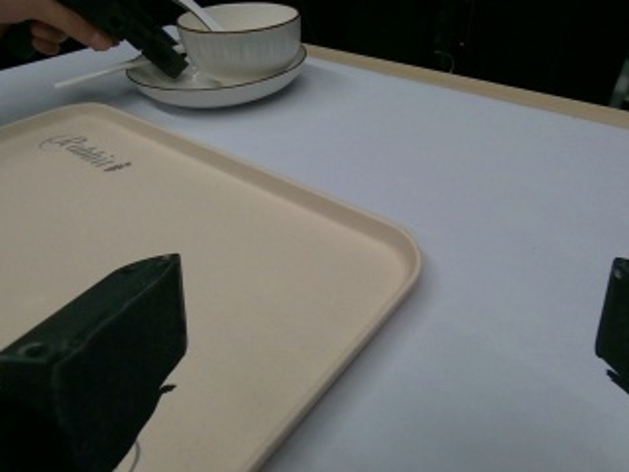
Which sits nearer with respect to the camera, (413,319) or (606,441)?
(606,441)

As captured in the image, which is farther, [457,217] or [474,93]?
[474,93]

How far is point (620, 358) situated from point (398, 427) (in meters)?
0.11

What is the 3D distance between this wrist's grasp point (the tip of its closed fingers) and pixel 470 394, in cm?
10.0

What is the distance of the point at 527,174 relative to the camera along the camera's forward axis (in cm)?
29.5

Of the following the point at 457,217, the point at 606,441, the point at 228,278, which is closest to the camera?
the point at 606,441

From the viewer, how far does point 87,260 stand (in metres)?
0.26

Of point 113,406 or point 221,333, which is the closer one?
point 113,406

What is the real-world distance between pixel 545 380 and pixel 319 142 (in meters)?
0.24

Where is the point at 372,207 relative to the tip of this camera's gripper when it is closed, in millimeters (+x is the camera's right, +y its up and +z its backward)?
(21, 25, -168)

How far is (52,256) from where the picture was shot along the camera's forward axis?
264 millimetres

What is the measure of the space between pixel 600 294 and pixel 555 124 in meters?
0.20

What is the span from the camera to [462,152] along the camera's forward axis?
32.3 centimetres

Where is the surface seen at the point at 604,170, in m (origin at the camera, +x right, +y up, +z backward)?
(0.209, 0.048, -0.292)

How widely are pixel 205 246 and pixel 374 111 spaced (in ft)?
0.70

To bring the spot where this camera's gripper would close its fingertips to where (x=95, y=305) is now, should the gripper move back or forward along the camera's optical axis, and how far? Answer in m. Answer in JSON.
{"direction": "back", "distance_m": 0.039}

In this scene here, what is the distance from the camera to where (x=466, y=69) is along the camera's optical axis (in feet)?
4.33

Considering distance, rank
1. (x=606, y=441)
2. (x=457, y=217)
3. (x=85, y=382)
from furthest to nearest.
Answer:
1. (x=457, y=217)
2. (x=606, y=441)
3. (x=85, y=382)

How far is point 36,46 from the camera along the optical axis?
1.309 feet

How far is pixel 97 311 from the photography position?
70 millimetres

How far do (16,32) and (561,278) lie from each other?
1.524ft

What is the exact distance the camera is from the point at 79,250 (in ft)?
0.87

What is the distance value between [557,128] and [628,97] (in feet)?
3.47

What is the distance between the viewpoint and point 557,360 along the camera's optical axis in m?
0.18

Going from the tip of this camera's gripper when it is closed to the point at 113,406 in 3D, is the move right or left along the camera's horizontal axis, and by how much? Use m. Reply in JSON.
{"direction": "left", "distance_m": 0.050}

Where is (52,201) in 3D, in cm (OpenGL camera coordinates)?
(-18.1, 2.4, -31.0)

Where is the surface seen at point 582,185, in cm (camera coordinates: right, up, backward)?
(18.4, 3.4, -27.9)
